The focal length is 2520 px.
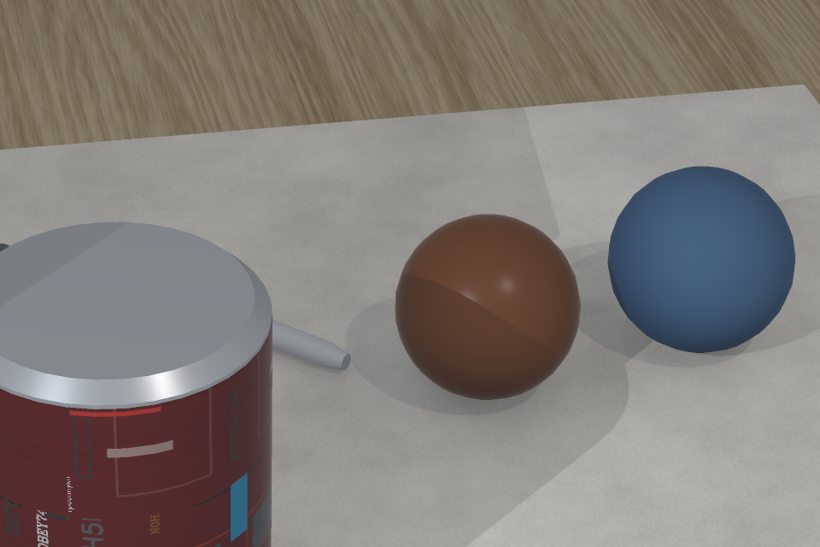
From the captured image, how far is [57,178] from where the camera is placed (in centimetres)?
83.5

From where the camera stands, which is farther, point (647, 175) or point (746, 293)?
point (647, 175)

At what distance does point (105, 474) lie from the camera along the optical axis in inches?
21.90

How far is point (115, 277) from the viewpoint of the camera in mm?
582

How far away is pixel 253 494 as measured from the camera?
1.922ft

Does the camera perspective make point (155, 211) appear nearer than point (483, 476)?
No

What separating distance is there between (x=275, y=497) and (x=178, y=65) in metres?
1.916

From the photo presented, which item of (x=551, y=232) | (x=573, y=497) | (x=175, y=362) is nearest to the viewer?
(x=175, y=362)

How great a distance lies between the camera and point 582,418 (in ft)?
2.396

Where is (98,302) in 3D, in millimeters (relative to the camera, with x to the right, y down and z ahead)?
(-71, 7, 573)

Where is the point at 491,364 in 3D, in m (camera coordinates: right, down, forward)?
(0.023, 0.026, 0.708)

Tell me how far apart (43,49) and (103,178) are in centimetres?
179.6

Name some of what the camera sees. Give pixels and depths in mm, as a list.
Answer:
- ball (487, 307): 702 mm

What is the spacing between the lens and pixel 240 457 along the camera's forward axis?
1.884ft

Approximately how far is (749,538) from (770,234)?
97mm

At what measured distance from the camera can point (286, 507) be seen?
2.265ft

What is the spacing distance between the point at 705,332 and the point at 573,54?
191.3cm

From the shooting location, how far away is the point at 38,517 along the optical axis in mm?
566
